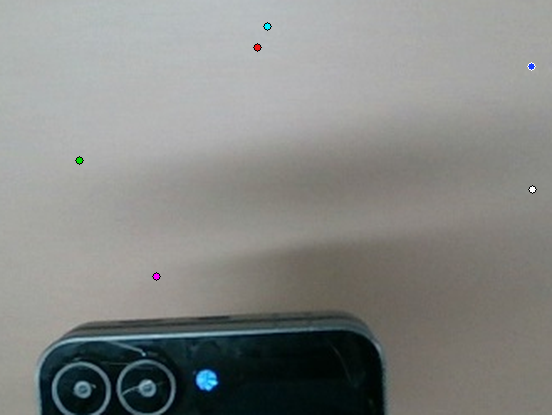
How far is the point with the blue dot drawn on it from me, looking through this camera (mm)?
285 mm.
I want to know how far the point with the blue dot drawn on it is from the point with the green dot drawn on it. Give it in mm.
202 mm.
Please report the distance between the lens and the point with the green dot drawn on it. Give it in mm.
292 mm.
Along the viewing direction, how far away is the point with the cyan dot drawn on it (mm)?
281 mm.
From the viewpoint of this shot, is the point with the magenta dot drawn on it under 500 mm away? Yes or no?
Yes.
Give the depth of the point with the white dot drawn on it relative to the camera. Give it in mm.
295 mm.
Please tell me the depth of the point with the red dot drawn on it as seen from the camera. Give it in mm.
283 mm.
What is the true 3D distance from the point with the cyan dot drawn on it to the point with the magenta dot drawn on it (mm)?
123 mm.
